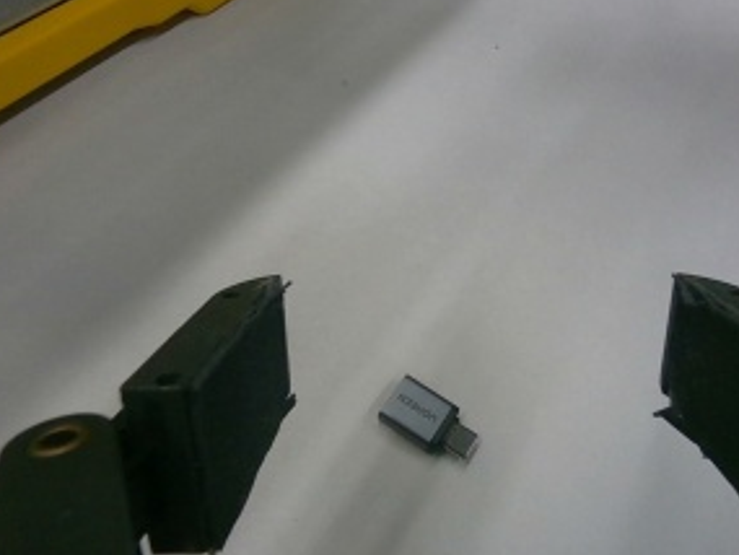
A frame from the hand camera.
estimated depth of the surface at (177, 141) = 212 millimetres
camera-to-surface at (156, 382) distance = 70 millimetres
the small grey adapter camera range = 150 millimetres
